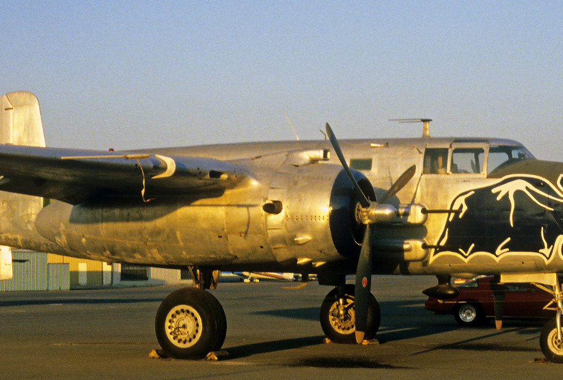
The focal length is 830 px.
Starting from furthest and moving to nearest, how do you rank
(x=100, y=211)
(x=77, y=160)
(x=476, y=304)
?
(x=476, y=304) → (x=100, y=211) → (x=77, y=160)

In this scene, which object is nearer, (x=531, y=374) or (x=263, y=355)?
(x=531, y=374)

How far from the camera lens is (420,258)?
15.8 metres

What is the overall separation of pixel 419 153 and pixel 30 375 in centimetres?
827

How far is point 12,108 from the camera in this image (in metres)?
20.4

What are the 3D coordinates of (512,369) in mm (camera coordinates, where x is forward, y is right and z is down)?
(14179, 3857, 3007)

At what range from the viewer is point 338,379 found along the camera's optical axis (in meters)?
12.7

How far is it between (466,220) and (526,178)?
1271 mm

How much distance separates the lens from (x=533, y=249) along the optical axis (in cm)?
1498

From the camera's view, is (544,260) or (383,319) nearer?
(544,260)

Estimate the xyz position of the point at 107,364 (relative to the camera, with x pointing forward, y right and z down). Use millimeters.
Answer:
(14468, -3072, 3091)

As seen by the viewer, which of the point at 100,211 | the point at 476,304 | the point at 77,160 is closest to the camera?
the point at 77,160

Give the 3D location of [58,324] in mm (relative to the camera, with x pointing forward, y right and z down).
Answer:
(25244, -6898, 4156)

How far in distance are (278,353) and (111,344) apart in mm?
4234

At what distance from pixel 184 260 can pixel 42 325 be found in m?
11.3

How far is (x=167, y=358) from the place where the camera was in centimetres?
1521

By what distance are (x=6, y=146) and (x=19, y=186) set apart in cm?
231

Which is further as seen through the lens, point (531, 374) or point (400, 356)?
point (400, 356)

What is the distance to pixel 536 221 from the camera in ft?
49.1

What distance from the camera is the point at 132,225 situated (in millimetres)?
15262

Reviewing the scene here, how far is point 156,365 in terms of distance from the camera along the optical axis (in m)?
14.2

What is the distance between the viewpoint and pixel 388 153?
16456 millimetres

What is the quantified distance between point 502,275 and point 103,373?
754cm
